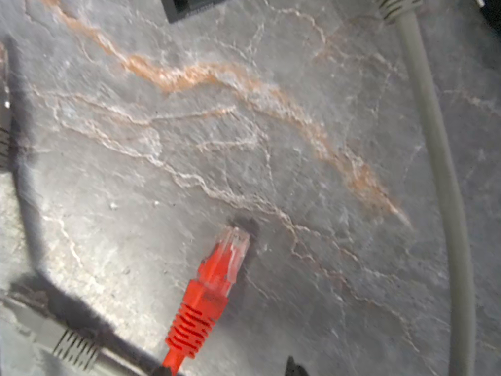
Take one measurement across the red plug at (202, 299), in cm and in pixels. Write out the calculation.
Physical span ≈ 1.5 cm
Edge pixels: (185, 291), (223, 310)
Span in pixels = √((223 - 185)² + (310 - 291)²) = 42 px
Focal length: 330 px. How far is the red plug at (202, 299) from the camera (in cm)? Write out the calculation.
Depth = focal length × physical span / span in pixels = 330 × 1.5 / 42 = 11.8 cm
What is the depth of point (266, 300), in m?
0.130
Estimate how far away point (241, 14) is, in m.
0.122
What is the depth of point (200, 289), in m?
0.115
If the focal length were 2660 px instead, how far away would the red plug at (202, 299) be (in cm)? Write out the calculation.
Depth = focal length × physical span / span in pixels = 2660 × 1.5 / 42 = 95.0 cm
